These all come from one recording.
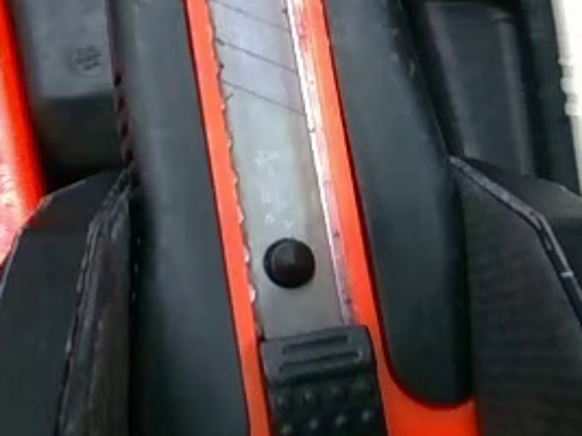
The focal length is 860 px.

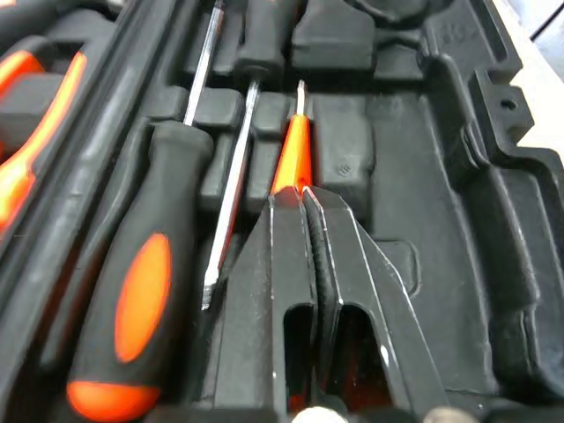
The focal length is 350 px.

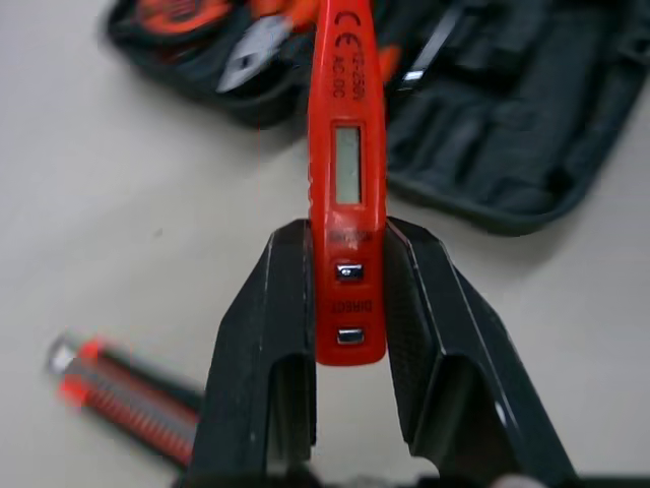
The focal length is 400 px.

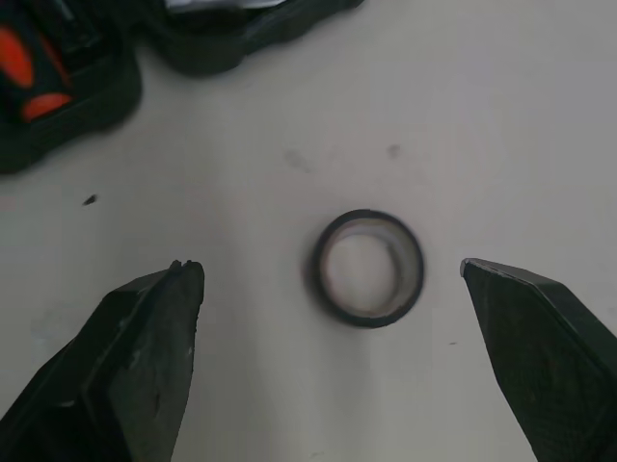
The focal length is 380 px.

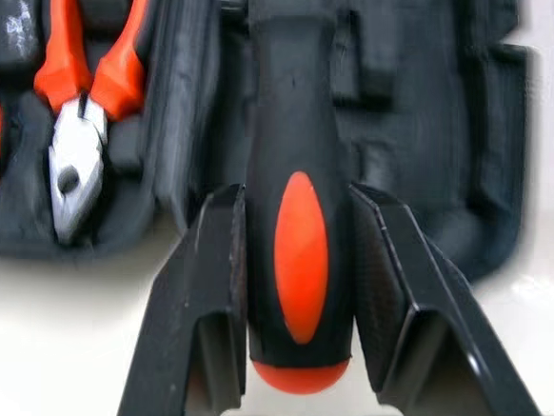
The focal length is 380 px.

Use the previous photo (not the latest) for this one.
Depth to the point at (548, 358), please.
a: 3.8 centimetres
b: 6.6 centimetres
b

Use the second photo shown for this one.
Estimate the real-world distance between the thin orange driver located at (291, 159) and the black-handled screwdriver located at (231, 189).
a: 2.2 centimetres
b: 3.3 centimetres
a

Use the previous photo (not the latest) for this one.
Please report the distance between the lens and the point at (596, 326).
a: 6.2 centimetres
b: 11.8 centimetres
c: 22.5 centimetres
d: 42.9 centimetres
a

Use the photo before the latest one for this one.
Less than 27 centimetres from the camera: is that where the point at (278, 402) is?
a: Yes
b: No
a

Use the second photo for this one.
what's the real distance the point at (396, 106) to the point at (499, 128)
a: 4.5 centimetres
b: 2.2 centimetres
a

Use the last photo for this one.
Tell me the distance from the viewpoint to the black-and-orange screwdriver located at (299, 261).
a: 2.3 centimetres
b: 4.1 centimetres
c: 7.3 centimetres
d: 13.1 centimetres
c

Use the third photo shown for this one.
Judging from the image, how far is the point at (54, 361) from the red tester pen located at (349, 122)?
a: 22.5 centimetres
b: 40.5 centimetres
a

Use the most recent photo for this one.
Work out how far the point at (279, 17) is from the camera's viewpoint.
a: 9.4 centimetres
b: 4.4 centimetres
a

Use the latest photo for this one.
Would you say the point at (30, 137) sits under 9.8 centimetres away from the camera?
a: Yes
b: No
b

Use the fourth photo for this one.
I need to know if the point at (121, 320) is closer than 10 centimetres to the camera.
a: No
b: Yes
b

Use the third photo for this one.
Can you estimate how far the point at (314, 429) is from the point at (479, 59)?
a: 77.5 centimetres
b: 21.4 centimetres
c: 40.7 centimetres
b

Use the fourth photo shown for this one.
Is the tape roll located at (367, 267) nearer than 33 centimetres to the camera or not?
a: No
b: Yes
b

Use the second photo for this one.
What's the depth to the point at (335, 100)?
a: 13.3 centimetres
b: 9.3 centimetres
a

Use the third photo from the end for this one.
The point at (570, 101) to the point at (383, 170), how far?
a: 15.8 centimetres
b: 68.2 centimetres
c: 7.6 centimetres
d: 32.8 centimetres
a

